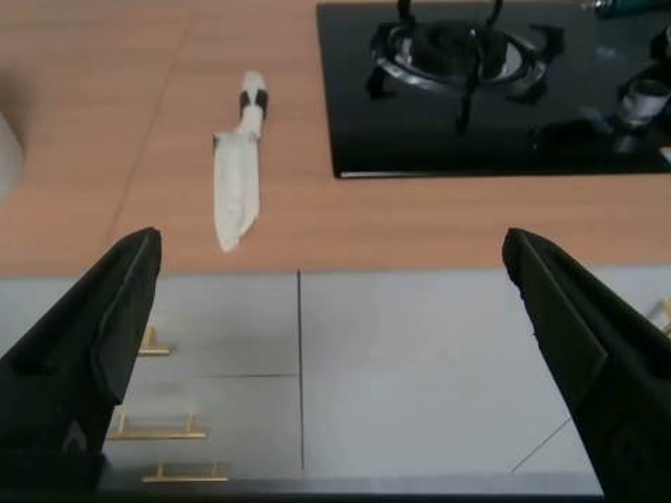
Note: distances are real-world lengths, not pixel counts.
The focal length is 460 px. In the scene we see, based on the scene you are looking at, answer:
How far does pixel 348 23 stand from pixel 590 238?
1.444ft

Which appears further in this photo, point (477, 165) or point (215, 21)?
point (215, 21)

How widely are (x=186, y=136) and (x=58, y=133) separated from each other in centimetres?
13.7

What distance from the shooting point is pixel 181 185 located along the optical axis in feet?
1.39

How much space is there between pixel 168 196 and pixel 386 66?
0.33m

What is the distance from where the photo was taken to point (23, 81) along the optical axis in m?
0.52

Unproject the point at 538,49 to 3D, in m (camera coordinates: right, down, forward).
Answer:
(0.266, -0.266, 0.617)

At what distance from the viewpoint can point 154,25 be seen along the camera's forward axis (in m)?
0.62

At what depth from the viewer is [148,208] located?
1.315 feet

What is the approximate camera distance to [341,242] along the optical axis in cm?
40.2

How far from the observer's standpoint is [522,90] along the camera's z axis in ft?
1.81

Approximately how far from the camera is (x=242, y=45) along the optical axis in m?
0.60

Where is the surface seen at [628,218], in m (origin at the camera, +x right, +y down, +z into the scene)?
(0.265, -0.030, 0.434)

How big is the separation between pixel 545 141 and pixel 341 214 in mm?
241

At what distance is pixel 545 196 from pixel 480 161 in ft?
0.23

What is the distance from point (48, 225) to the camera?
1.250 feet

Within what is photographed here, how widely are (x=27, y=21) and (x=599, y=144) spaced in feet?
2.49

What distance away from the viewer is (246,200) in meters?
0.41

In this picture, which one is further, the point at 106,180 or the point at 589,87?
the point at 589,87

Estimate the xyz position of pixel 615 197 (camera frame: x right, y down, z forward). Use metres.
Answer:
(0.263, -0.051, 0.449)

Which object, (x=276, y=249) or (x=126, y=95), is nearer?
(x=276, y=249)
